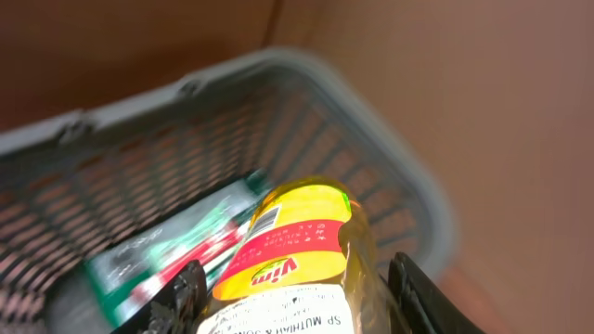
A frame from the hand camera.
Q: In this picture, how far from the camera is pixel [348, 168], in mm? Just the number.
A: 404
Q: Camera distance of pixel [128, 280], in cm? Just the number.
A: 39.0
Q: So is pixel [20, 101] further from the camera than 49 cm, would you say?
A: No.
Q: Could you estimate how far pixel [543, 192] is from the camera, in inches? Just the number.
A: 18.1
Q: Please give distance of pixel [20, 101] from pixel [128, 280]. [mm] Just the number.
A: 245
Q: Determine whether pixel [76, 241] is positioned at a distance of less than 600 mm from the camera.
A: Yes.
